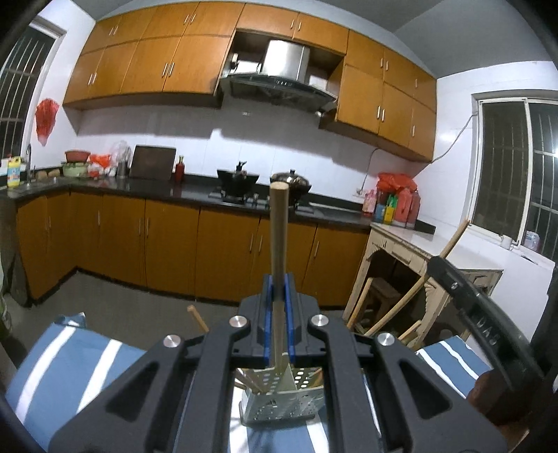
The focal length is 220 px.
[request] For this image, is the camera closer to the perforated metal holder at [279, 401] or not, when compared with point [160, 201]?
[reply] yes
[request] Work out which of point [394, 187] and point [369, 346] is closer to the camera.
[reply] I'd say point [369, 346].
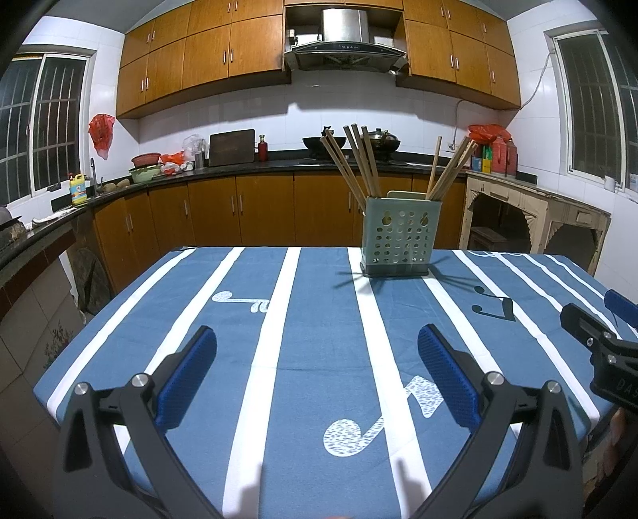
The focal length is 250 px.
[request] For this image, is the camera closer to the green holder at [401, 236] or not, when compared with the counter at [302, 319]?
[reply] no
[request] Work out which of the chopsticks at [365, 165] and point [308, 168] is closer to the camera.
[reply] I'd say the chopsticks at [365, 165].
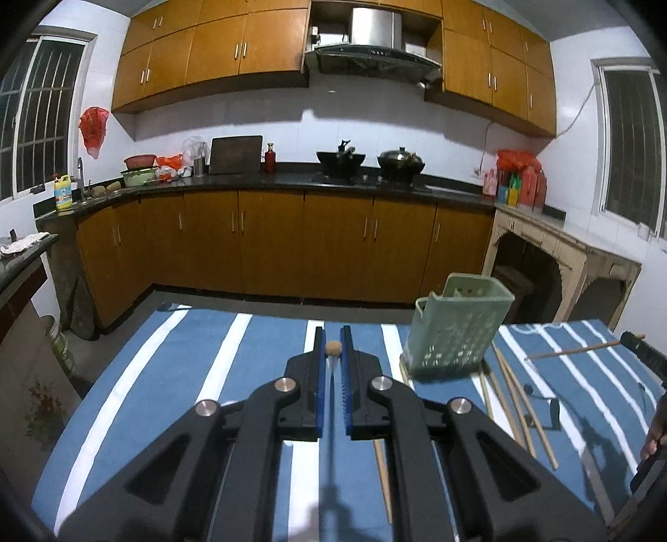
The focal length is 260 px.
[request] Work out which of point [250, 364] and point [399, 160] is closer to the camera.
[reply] I'd say point [250, 364].
